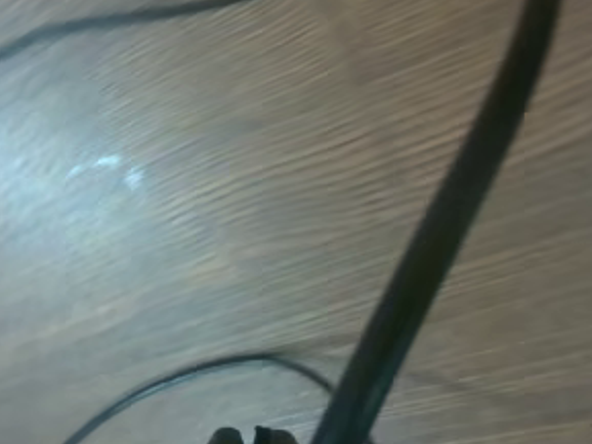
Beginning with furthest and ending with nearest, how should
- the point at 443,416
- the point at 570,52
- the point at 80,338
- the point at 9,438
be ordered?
the point at 9,438
the point at 80,338
the point at 443,416
the point at 570,52

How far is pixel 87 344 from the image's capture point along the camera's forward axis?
0.290 metres

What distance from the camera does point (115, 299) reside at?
0.917 feet

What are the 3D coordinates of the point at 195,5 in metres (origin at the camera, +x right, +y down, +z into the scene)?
(-0.036, -0.078, 0.235)

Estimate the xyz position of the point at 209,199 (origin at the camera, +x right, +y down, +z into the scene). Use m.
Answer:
(-0.034, -0.009, 0.256)

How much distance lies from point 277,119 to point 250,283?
0.066m

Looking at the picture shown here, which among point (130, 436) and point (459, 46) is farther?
point (130, 436)

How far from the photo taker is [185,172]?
25.5cm

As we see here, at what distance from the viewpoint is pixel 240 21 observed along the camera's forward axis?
23.4 cm

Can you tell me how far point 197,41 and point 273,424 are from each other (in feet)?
0.520

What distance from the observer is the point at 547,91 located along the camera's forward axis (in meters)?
0.219

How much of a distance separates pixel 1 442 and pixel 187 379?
0.374ft

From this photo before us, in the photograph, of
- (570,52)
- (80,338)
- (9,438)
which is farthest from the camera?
(9,438)

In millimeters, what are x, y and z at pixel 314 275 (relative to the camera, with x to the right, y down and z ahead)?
(7, 20, 256)

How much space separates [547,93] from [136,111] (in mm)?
147

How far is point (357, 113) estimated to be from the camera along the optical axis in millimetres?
234

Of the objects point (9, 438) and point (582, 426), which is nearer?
point (582, 426)

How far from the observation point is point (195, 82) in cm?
24.4

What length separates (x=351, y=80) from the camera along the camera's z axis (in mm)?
231

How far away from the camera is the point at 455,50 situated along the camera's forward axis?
0.221 metres

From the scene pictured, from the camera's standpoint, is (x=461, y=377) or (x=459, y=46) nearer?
(x=459, y=46)

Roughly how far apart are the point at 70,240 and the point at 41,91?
0.063m

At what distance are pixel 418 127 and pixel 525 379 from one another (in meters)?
0.101
